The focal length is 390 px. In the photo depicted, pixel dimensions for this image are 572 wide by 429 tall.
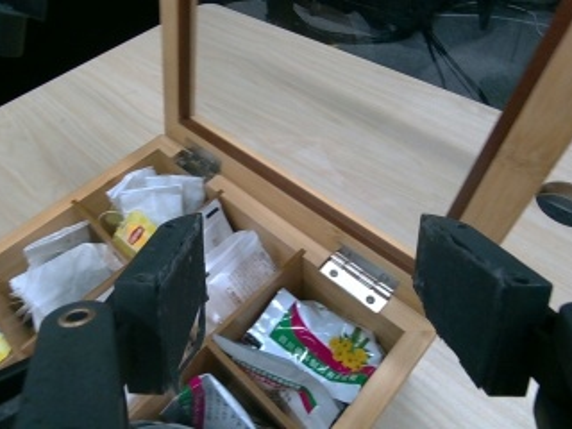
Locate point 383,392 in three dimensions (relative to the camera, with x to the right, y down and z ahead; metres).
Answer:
(0.043, 0.079, 0.172)

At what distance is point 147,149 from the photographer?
0.279 meters

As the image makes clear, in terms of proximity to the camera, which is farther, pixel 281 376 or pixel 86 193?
pixel 86 193

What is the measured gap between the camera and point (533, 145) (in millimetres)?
135

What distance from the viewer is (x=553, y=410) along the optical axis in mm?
62

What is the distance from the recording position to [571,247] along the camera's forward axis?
298 mm

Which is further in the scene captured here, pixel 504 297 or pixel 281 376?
pixel 281 376

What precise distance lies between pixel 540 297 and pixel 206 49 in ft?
0.767

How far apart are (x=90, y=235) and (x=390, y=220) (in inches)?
7.51

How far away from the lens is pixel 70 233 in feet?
0.797

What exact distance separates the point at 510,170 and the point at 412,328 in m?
0.087

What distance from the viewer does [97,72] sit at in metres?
0.487

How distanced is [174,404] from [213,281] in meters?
0.070

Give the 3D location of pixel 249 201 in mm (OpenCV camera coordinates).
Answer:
(-23, -8, 244)

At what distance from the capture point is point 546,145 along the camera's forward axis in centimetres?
13.2

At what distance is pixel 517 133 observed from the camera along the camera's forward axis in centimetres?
13.6

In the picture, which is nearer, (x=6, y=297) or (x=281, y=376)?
(x=281, y=376)

